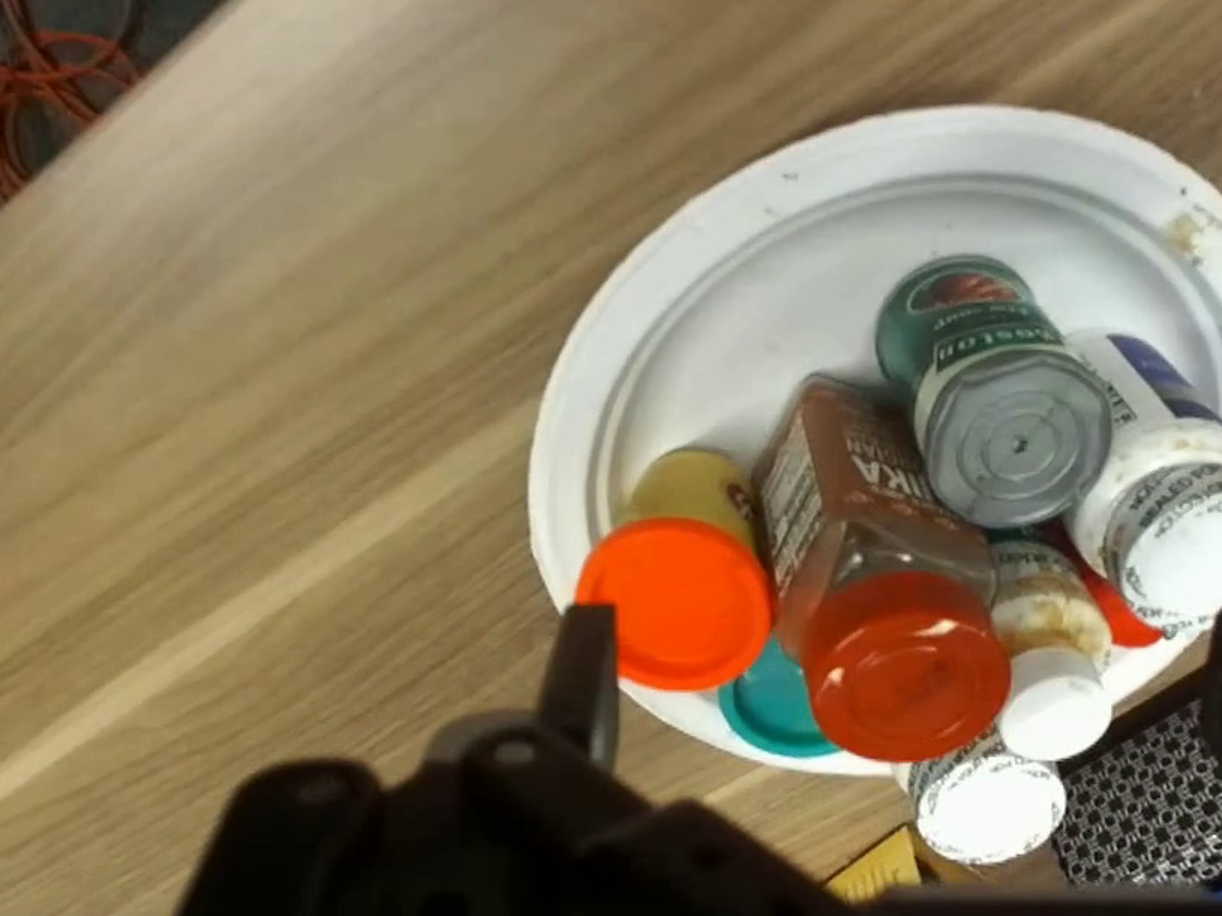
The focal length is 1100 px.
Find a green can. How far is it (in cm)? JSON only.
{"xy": [1006, 401], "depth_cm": 24.4}
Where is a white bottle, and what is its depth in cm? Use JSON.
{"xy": [1179, 520], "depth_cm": 24.4}
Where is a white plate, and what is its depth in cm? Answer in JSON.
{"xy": [733, 308], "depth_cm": 29.9}
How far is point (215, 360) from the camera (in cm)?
30.5
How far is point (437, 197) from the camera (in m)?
0.28
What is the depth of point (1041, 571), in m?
0.27
